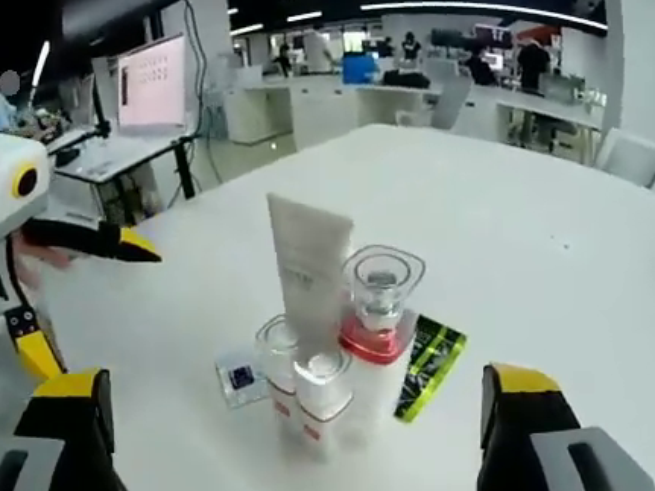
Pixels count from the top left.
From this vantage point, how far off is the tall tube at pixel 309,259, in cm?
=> 18 centimetres.
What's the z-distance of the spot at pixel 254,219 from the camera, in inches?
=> 22 inches.
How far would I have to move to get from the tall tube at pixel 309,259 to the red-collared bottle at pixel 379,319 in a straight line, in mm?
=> 52 millimetres.
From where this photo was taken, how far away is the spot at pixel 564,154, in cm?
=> 254 centimetres.
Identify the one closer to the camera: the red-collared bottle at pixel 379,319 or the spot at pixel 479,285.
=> The red-collared bottle at pixel 379,319.
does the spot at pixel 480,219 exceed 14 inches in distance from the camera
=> Yes.
